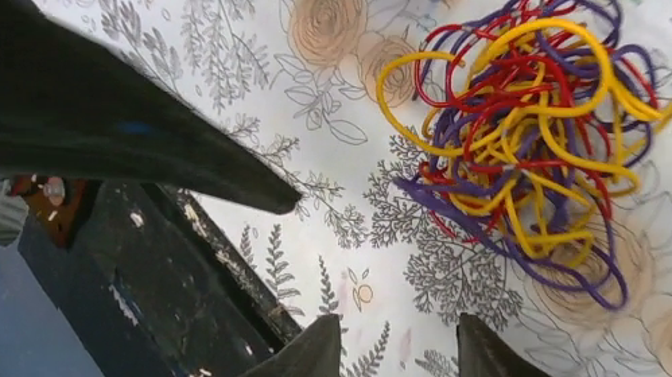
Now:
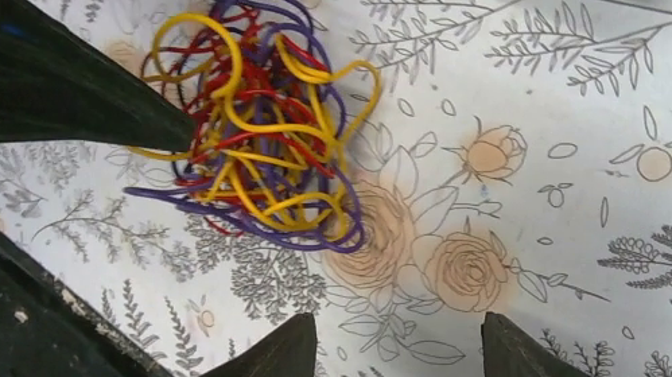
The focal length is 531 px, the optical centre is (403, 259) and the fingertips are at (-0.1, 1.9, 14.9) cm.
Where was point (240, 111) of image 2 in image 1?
[554, 132]
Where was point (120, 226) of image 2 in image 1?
[284, 168]
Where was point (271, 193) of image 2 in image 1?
[546, 223]
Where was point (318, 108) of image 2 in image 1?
[621, 142]
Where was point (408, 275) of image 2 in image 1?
[628, 327]
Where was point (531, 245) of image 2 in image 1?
out of view
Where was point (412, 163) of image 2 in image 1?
out of view
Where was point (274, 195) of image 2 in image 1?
[547, 226]
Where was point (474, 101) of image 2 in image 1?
out of view
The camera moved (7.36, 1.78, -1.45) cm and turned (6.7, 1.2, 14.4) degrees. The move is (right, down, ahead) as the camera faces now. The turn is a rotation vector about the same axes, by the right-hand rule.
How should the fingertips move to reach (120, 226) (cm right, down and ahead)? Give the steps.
Match in image 1: (284, 168)
Lens distortion: small
With the camera's turn undone = (284, 168) rotated by (-6.7, -1.2, -14.4) degrees = (262, 264)
Parallax in x = 262 − 120 = 142 px
Pixels from centre = 262 − 403 = -141 px
Depth = (focal length × move right − pixels from centre × move ahead) ÷ parallax = (531 × 7.36 − (-141) × (-1.45)) ÷ 142 = (3908.16 − 204.45) ÷ 142 = 3703.71 ÷ 142 = 26.1 cm
Right of the camera = (x − centre x) × depth ÷ focal length = (120 − 403) × 26.1 ÷ 531 = -13.9 cm
Down from the camera = (y − centre y) × depth ÷ focal length = (226 − 259) × 26.1 ÷ 531 = -1.6 cm
From the fingertips = (right, down, depth) − fingertips = (-13.9, -1.6, 26.1) − (-0.1, 1.9, 14.9) = (-13.8, -3.5, 11.2) cm
Is that point where the fingertips would close? no
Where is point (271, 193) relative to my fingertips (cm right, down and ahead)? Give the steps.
Match in image 1: (546, 223)
Lens distortion: small
With the camera's turn undone = (546, 223) rotated by (-6.7, -1.2, -14.4) degrees = (528, 252)
Parallax in x = 528 − 271 = 257 px
Pixels from centre = 528 − 403 = 125 px
Depth = (focal length × move right − pixels from centre × move ahead) ÷ parallax = (531 × 7.36 − 125 × (-1.45)) ÷ 257 = (3908.16 − (-181.25)) ÷ 257 = 4089.41 ÷ 257 = 15.9 cm
Right of the camera = (x − centre x) × depth ÷ focal length = (271 − 403) × 15.9 ÷ 531 = -4.0 cm
Down from the camera = (y − centre y) × depth ÷ focal length = (193 − 259) × 15.9 ÷ 531 = -2.0 cm
From the fingertips = (right, down, depth) − fingertips = (-4.0, -2.0, 15.9) − (-0.1, 1.9, 14.9) = (-3.9, -3.9, 1.0) cm
Is that point where the fingertips would close? no
